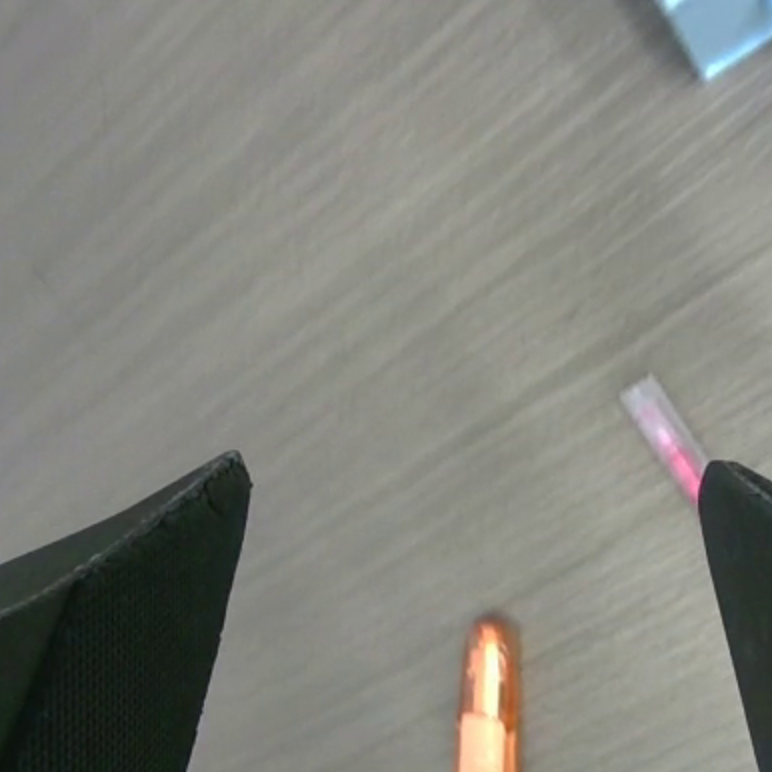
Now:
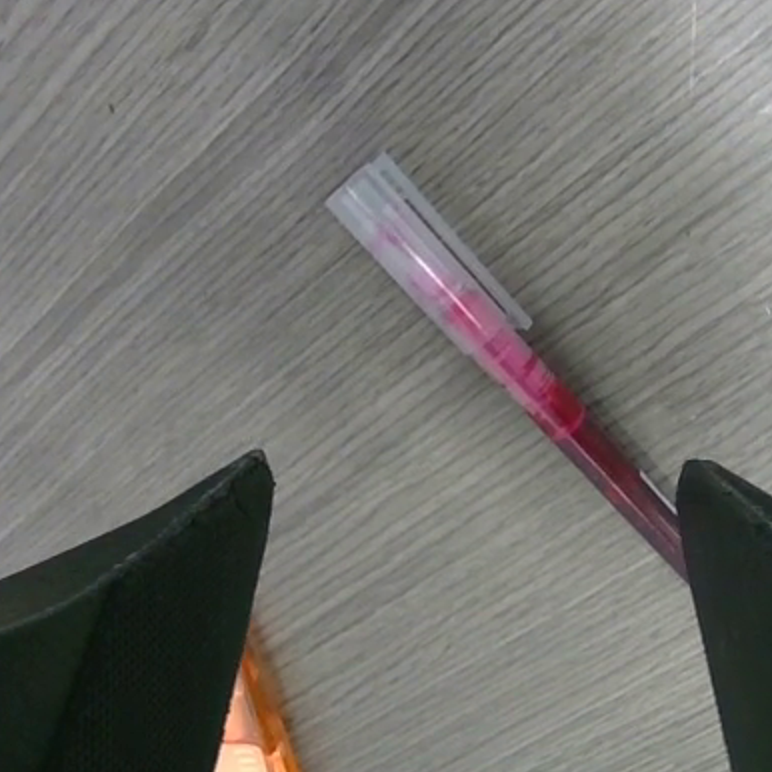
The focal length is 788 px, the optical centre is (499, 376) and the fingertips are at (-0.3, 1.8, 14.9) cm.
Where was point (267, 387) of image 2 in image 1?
[564, 489]
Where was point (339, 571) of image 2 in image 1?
[577, 611]
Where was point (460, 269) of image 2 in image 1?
[681, 436]
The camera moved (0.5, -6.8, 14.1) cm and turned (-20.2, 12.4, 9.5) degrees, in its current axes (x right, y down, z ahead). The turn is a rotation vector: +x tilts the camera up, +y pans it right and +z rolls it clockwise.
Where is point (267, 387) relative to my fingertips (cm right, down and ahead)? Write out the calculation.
Same point in image 1: (564, 489)
Lens distortion: small
Corrected for the turn = (564, 489) rotated by (20.2, -12.4, -9.5) degrees = (386, 210)
Parallax in y = 210 - 387 = -177 px
Pixels from centre = 210 - 376 = -166 px
Depth = (focal length * move down - pixels from centre * move ahead) / parallax = (788 * (-6.8) - (-166) * 14.1) / (-177) = (-5358.4 - (-2340.6)) / (-177) = -3017.8 / (-177) = 17.0 cm
Right of the camera = (x - centre x) * depth / focal length = (267 - 499) * 17.0 / 788 = -5.0 cm
Down from the camera = (y - centre y) * depth / focal length = (387 - 376) * 17.0 / 788 = 0.2 cm
Offset = (right, down, depth) - fingertips = (-5.0, 0.2, 17.0) - (-0.3, 1.8, 14.9) = (-4.7, -1.6, 2.1) cm
If I closed now, would that point be between the fingertips? no
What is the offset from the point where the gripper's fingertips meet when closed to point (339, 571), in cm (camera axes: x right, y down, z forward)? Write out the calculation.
Same point in image 1: (577, 611)
Lens distortion: small
Corrected for the turn = (577, 611) rotated by (20.2, -12.4, -9.5) degrees = (419, 325)
Parallax in y = 325 - 571 = -246 px
Pixels from centre = 325 - 376 = -51 px
Depth = (focal length * move down - pixels from centre * move ahead) / parallax = (788 * (-6.8) - (-51) * 14.1) / (-246) = (-5358.4 - (-719.1)) / (-246) = -4639.3 / (-246) = 18.9 cm
Right of the camera = (x - centre x) * depth / focal length = (339 - 499) * 18.9 / 788 = -3.8 cm
Down from the camera = (y - centre y) * depth / focal length = (571 - 376) * 18.9 / 788 = 4.7 cm
Offset = (right, down, depth) - fingertips = (-3.8, 4.7, 18.9) - (-0.3, 1.8, 14.9) = (-3.5, 2.9, 4.0) cm
If I closed now, would that point be between the fingertips? no
